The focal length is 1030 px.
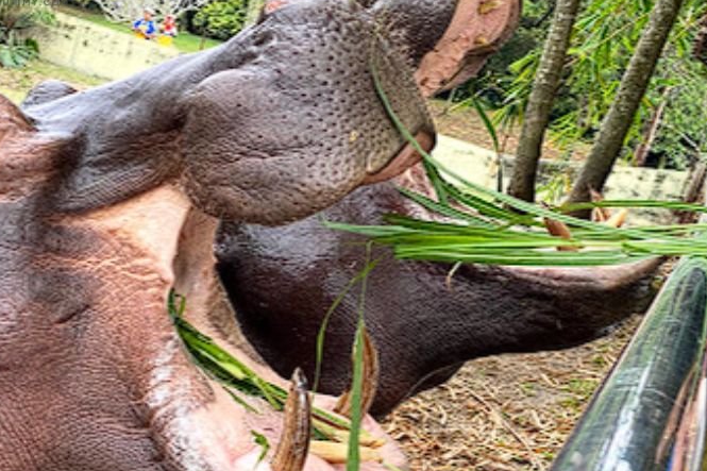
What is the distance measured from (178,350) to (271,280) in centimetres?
21

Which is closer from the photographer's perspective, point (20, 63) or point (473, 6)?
point (473, 6)

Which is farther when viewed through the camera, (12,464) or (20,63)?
(20,63)

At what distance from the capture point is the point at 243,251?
3.33 ft

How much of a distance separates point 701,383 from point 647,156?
876cm

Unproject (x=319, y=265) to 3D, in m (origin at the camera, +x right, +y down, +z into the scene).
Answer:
(-0.03, 0.03, 1.01)

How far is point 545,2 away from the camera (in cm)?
733

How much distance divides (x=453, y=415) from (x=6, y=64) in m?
4.51

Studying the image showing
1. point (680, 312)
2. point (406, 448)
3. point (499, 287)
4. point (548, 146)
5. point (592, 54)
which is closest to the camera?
point (680, 312)

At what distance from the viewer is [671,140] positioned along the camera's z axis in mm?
7675

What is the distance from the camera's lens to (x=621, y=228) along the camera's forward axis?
37.1 inches

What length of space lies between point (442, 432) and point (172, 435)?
1.27m

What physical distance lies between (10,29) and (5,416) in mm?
6632

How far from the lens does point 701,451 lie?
589mm

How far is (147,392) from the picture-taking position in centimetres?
79

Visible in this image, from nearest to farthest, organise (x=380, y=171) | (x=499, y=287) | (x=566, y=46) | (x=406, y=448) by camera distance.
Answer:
(x=380, y=171) → (x=499, y=287) → (x=406, y=448) → (x=566, y=46)

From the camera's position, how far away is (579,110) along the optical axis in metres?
3.69

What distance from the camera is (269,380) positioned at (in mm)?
953

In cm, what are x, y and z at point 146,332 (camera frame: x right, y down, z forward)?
(-16, 8, 81)

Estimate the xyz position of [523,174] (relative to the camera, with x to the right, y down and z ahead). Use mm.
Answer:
(439, -157, 2659)

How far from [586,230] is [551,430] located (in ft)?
4.01

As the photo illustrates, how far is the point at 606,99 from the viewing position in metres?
3.48
